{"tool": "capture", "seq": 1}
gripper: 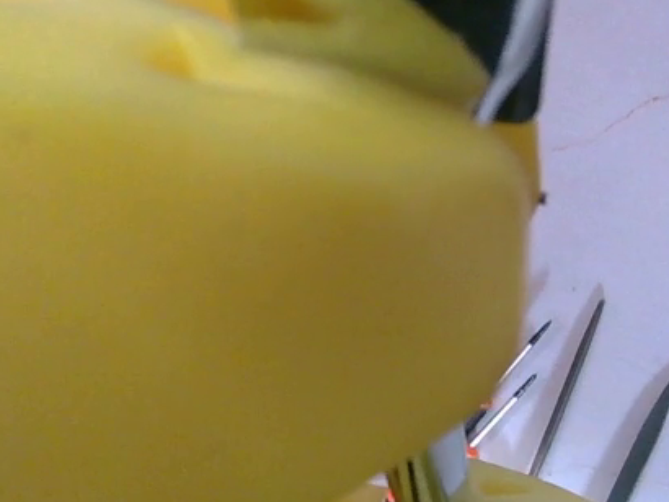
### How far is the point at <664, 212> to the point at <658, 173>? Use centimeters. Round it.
2 cm

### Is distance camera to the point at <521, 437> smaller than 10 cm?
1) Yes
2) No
2)

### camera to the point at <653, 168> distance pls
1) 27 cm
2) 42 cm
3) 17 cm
1)

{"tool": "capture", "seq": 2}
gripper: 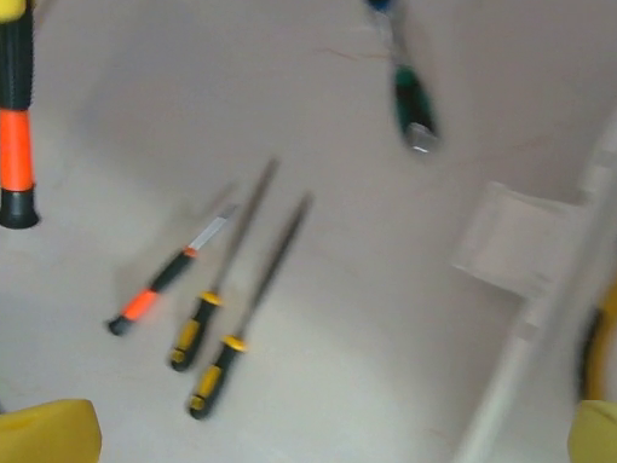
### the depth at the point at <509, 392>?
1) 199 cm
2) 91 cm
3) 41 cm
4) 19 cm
4)

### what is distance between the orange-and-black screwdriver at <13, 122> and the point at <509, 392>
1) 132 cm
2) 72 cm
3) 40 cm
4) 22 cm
4)

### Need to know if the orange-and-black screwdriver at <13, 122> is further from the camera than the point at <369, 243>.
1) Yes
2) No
2)

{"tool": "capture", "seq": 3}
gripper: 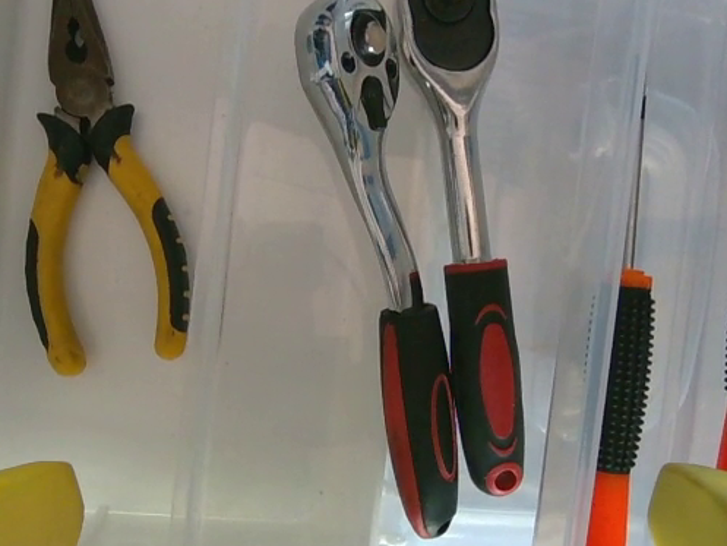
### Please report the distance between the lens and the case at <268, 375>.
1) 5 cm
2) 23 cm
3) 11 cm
2)

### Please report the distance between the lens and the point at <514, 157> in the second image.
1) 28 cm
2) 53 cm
1)

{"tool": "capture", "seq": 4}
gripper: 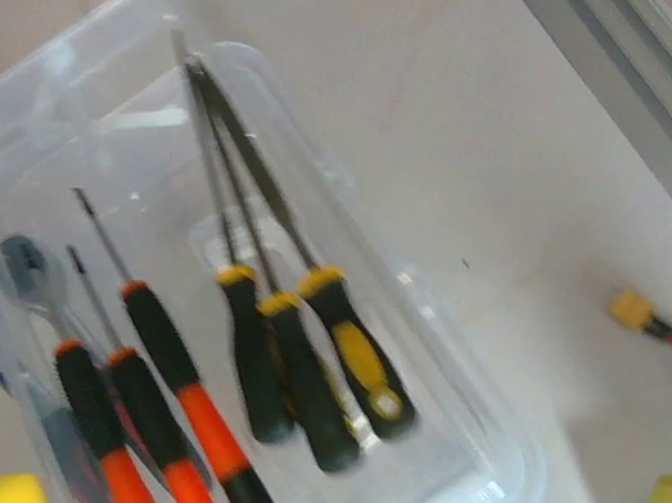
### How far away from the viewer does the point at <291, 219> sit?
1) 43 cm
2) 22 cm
2)

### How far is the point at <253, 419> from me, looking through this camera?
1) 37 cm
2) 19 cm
2)

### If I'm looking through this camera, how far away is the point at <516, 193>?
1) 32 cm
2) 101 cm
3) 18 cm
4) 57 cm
1)

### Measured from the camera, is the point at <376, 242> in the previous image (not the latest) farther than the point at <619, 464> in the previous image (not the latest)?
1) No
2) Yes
2)

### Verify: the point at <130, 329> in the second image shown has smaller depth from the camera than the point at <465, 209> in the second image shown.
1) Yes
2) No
2)

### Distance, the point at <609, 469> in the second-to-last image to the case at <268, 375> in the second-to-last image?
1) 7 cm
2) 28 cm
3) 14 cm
3)

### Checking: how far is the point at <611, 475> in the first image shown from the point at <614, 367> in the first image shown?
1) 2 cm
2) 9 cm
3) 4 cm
3)

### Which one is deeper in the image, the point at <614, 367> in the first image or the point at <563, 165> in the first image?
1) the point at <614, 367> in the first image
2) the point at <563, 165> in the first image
2)

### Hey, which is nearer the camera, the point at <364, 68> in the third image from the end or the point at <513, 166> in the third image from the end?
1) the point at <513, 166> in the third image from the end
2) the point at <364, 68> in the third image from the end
1)

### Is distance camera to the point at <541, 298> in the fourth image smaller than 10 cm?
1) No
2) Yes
1)

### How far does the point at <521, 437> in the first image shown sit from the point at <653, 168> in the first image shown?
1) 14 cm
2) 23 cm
1)

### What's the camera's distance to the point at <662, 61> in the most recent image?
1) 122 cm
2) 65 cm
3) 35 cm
3)

